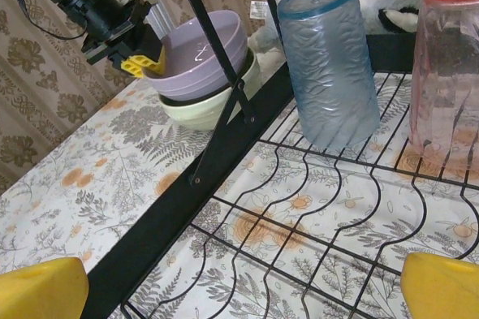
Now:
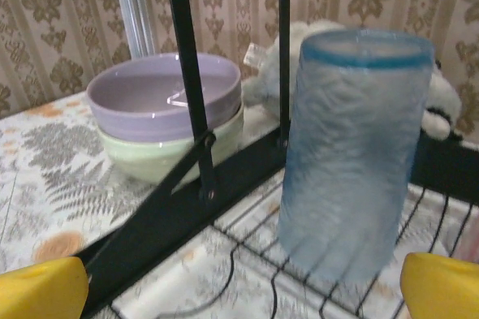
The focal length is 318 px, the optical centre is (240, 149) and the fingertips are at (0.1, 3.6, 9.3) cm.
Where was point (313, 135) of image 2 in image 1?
[299, 62]
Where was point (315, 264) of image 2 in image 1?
[329, 142]
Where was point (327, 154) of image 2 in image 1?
[311, 71]
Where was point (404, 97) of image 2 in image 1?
[343, 23]
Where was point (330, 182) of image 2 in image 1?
[318, 87]
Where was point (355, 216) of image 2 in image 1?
[340, 104]
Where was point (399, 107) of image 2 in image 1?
[341, 30]
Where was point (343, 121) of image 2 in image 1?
[312, 49]
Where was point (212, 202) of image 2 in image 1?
[255, 125]
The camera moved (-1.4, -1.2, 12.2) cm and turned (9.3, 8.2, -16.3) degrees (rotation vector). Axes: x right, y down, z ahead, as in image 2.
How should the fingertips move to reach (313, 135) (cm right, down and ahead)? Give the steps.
Match in image 1: (299, 62)
Lens distortion: small
With the camera's turn undone = (299, 62) rotated by (-9.3, -8.2, 16.3) degrees = (266, 129)
Shift in x = 266 − 313 = -47 px
Pixels from centre = 266 − 240 = 26 px
Depth = (focal length × move right − pixels from centre × move ahead) / shift = (318 × (-1.4) − 26 × 12.2) / (-47) = (-445.2 − 317.2) / (-47) = -762.4 / (-47) = 16.2 cm
Right of the camera = (x − centre x) × depth / focal length = (313 − 240) × 16.2 / 318 = 3.7 cm
Down from the camera = (y − centre y) × depth / focal length = (135 − 149) × 16.2 / 318 = -0.7 cm
From the fingertips = (right, down, depth) − fingertips = (3.7, -0.7, 16.2) − (0.1, 3.6, 9.3) = (3.6, -4.3, 6.9) cm
Between the fingers? no
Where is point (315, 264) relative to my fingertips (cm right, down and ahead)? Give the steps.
Match in image 1: (329, 142)
Lens distortion: small
With the camera's turn undone = (329, 142) rotated by (-9.3, -8.2, 16.3) degrees = (274, 211)
Shift in y = 211 − 264 = -53 px
Pixels from centre = 211 − 149 = 62 px
Depth = (focal length × move down − pixels from centre × move ahead) / shift = (318 × (-1.2) − 62 × 12.2) / (-53) = (-381.6 − 756.4) / (-53) = -1138 / (-53) = 21.5 cm
Right of the camera = (x − centre x) × depth / focal length = (315 − 240) × 21.5 / 318 = 5.1 cm
Down from the camera = (y − centre y) × depth / focal length = (264 − 149) × 21.5 / 318 = 7.8 cm
From the fingertips = (right, down, depth) − fingertips = (5.1, 7.8, 21.5) − (0.1, 3.6, 9.3) = (5.0, 4.2, 12.2) cm
Between the fingers? no
